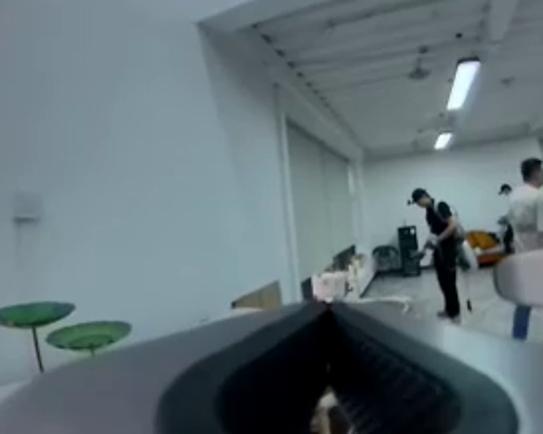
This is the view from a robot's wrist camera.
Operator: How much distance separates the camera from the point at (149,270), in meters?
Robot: 1.278
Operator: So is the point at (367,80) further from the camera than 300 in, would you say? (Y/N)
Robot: N
